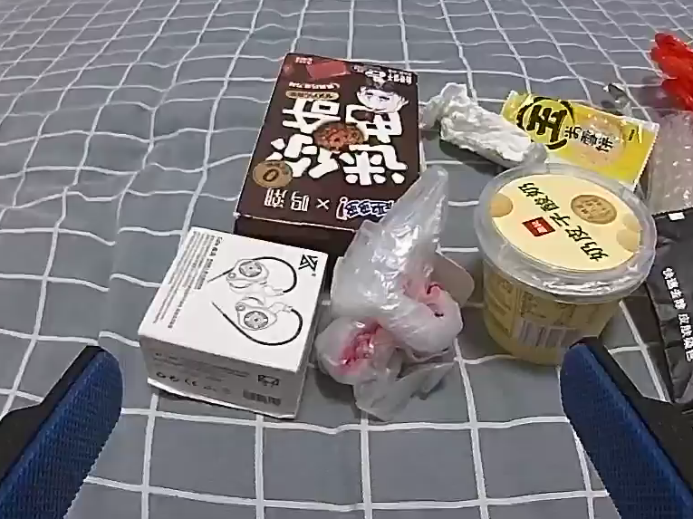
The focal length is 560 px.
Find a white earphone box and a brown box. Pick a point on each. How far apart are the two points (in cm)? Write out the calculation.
White earphone box: pixel (225, 332), depth: about 22.1 cm
Brown box: pixel (335, 152), depth: about 30.1 cm
Gap in the image plane: about 9.2 cm
Depth gap = 30.1 - 22.1 = 8.0 cm
Distance = sqrt(gap in the image plane^2 + depth gap^2) = sqrt(9.2^2 + 8.0^2) = 12.2 cm
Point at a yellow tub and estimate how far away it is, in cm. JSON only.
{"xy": [567, 242], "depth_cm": 22.6}
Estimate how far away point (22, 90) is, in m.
0.454
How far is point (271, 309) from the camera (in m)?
0.234
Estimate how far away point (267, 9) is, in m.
0.563
